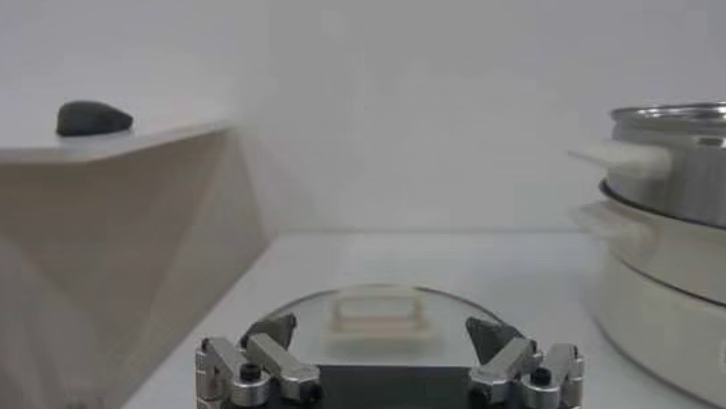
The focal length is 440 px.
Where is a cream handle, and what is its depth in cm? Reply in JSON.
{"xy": [634, 160], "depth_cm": 33.3}
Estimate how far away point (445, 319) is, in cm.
50.2
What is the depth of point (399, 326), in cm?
49.4
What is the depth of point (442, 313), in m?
0.515
